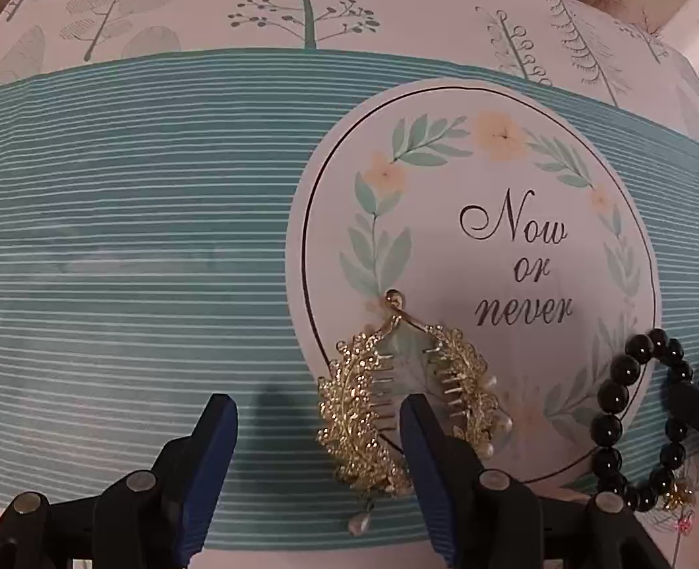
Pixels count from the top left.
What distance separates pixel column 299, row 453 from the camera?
It's roughly 14.0 cm from the lens.

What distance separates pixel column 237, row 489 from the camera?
It's roughly 13.3 cm from the lens.

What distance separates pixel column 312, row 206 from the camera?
It's roughly 16.5 cm from the lens.

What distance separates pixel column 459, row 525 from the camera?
It's roughly 6.3 cm from the lens.

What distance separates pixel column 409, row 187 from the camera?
It's roughly 17.4 cm from the lens.

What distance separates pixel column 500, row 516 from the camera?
It's roughly 6.2 cm from the lens.

